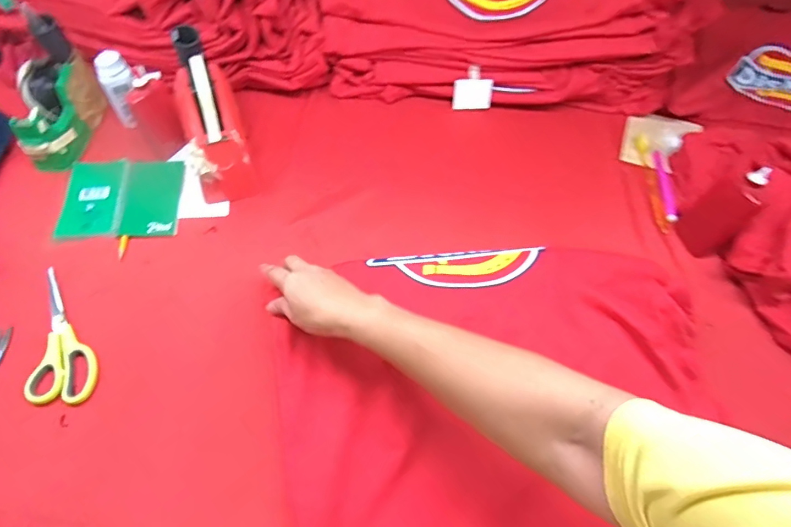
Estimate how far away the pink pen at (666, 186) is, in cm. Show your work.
Opposite edges: (658, 150), (674, 222)
Real size across the line of sight ≈ 10.5 cm
Size in pixels = √((674 − 658)² + (222 − 150)²) = 74 px
Focal length ≈ 440 px
Depth = focal length × real size ÷ size in pixels = 440 × 10.5 ÷ 74 = 62.4 cm
